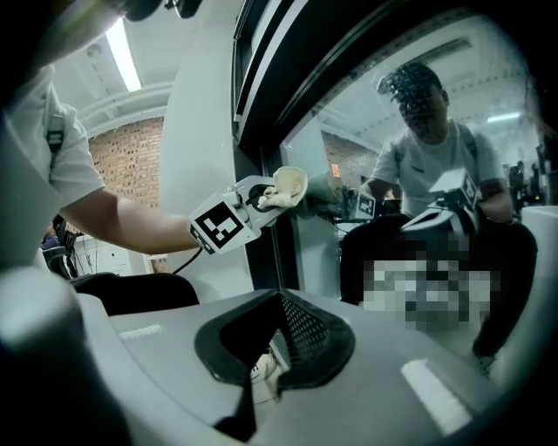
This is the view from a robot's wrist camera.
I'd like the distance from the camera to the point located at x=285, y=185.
23.0 centimetres.
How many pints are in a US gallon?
There are 8 US pints in a US gallon.
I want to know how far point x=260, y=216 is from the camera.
23.6 centimetres.
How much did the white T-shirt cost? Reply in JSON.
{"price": null, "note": "can't tell from the photo"}
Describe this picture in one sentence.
A fisheye view shows a person's arm holding out a white device with a black-and-white square marker, which grips a cream-colored item against a glass or mirror-like surface that reflects a person in a white T-shirt.
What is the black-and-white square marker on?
The marker is on the white handheld device.
